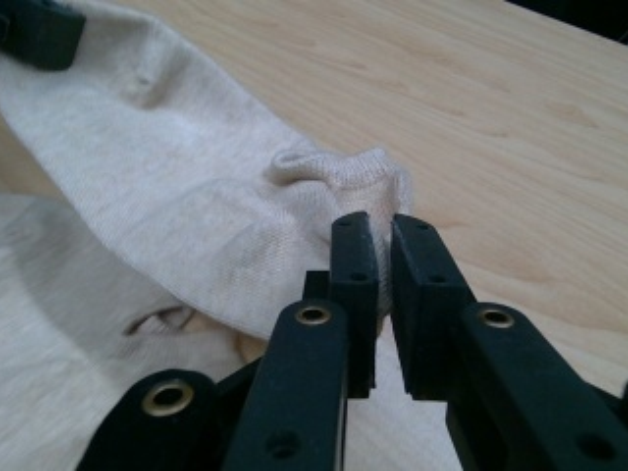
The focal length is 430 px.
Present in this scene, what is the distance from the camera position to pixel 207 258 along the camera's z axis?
4.12 inches

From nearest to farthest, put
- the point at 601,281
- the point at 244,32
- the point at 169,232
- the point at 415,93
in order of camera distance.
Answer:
the point at 169,232 < the point at 601,281 < the point at 415,93 < the point at 244,32

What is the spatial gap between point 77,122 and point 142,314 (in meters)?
0.072

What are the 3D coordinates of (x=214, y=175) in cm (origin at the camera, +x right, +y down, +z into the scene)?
(-3.2, -1.9, 14.0)

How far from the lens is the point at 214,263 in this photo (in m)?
0.103

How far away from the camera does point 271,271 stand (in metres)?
0.101

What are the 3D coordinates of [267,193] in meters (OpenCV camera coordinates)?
(-0.013, -0.012, 0.125)

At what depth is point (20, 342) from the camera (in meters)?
0.163

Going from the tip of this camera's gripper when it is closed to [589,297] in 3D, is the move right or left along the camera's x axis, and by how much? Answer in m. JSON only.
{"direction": "right", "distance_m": 0.113}

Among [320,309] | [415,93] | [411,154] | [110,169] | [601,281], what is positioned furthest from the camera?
[415,93]

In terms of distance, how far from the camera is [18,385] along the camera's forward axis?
0.154m

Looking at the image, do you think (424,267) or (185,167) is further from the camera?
(185,167)

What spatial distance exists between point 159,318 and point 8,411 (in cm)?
5.4

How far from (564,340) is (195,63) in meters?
0.190

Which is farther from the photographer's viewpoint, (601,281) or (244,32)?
(244,32)

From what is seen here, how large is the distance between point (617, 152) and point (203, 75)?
266 mm

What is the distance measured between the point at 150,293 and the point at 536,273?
0.174m

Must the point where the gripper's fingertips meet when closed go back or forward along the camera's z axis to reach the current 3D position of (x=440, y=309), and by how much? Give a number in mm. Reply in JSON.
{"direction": "back", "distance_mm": 40}

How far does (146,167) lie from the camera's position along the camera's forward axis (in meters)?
0.143

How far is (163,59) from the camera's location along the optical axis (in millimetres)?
166

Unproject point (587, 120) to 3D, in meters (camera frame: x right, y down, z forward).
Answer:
(0.199, -0.084, 0.295)

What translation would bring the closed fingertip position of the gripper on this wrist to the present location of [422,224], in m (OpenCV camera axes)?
(0.008, -0.009, -0.016)

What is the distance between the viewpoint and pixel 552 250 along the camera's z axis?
0.687 feet

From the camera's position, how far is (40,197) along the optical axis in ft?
0.691

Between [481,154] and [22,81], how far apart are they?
22.9 cm

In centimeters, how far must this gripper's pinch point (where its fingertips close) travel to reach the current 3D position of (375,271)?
3.4

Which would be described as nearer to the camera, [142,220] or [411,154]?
[142,220]
